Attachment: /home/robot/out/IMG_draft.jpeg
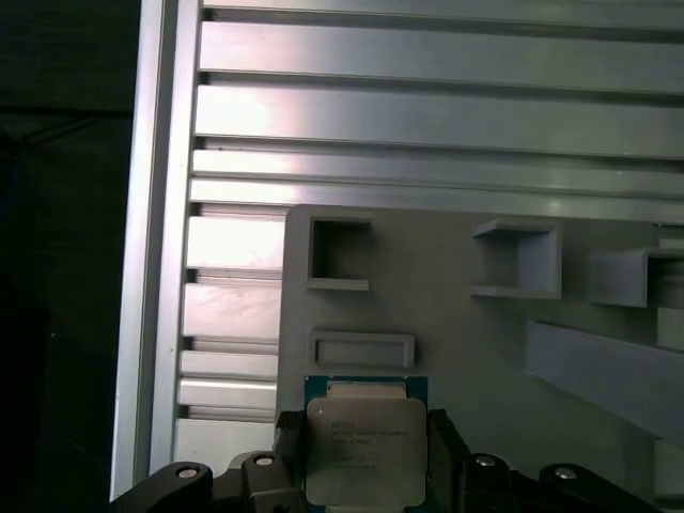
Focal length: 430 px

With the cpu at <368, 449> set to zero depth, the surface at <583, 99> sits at 10.9 cm.
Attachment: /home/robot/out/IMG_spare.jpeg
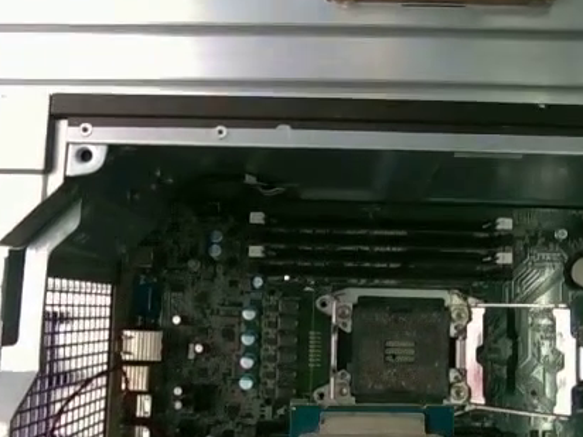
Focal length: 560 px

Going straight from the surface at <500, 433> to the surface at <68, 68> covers 37.2 cm.
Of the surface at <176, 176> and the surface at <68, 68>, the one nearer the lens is the surface at <176, 176>.
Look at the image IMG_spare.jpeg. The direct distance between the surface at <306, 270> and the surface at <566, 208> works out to 16.7 cm.
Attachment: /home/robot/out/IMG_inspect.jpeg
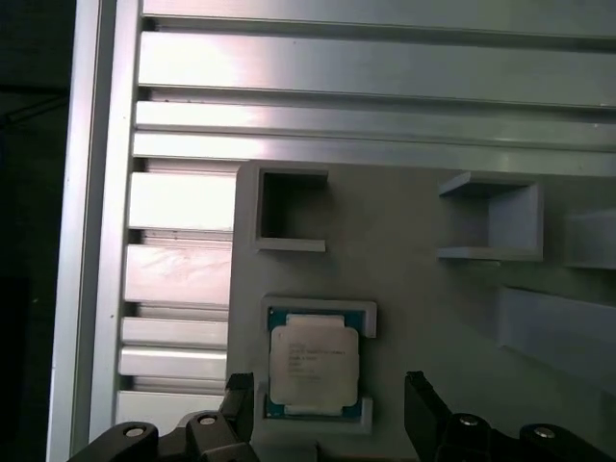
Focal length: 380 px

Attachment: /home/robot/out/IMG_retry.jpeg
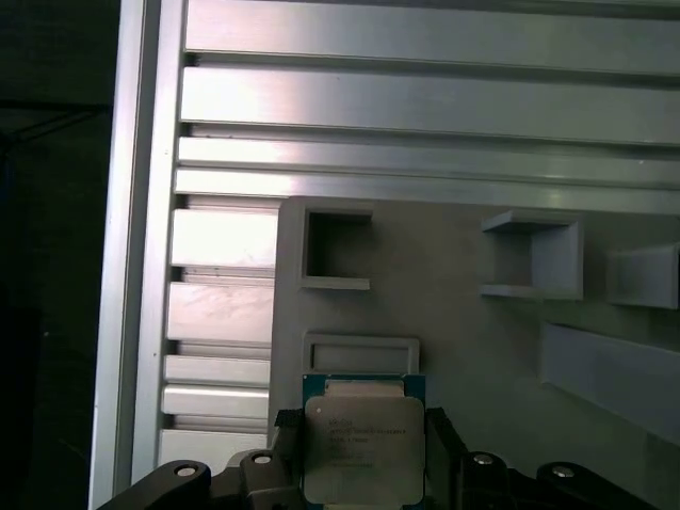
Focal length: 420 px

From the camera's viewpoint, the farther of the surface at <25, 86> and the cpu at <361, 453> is the surface at <25, 86>.
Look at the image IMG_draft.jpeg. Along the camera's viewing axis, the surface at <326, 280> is 20.5 cm out.
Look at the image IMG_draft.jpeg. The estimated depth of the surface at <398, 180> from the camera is 25.4 cm.
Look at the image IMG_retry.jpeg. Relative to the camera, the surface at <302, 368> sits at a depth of 21.5 cm.
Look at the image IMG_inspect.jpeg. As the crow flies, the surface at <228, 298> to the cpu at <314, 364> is 5.8 cm.
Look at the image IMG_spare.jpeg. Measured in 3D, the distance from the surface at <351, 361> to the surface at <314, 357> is 2.2 cm.
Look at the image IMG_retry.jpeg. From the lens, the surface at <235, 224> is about 23.2 cm away.
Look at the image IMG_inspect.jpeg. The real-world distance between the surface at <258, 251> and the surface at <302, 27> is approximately 12.8 cm.
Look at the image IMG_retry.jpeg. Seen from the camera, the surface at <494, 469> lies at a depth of 10.8 cm.
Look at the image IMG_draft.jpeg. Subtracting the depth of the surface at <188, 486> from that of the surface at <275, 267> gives 15.3 cm.
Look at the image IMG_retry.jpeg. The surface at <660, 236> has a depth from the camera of 22.6 cm.
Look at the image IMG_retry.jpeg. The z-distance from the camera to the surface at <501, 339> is 22.2 cm.
